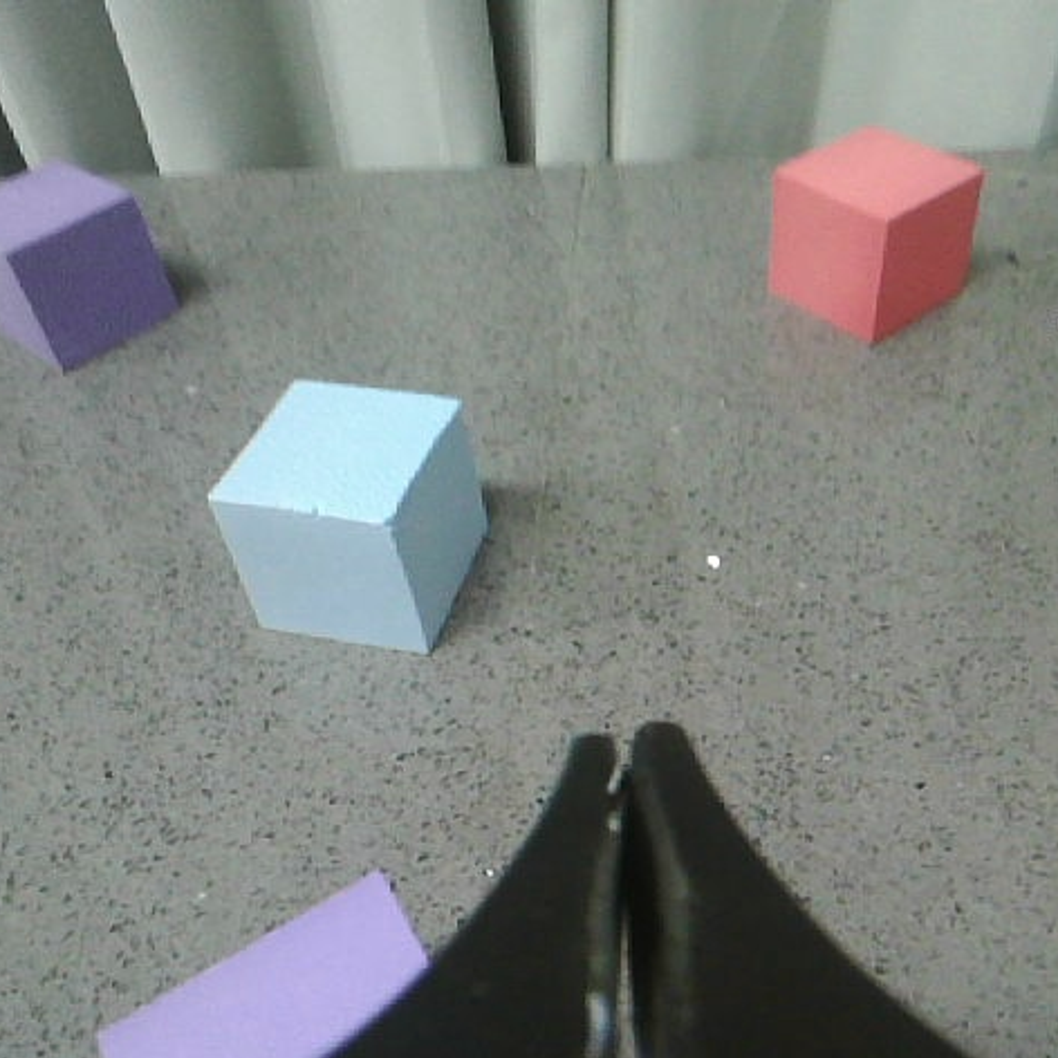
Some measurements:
Compared with the purple cube seen at (54, 247), is the pink cube seen at (875, 211) further right or left in the photo? -> right
Would the pink cube seen at (875, 211) turn out narrow enough for fingers spreading to 2 inches? Reply YES or NO. -> NO
